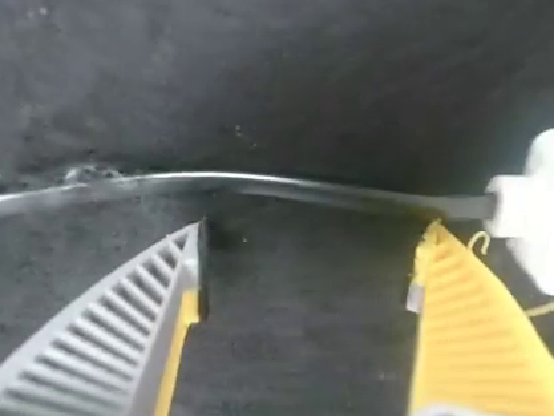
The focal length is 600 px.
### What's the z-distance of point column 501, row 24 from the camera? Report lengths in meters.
0.106 meters

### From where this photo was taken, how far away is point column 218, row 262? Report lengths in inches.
5.0 inches

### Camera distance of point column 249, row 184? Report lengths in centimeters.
11.8 centimeters

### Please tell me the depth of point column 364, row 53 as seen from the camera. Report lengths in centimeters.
10.7 centimeters

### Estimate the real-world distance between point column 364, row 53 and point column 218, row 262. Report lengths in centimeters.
5.2 centimeters

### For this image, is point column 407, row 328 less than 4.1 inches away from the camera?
No

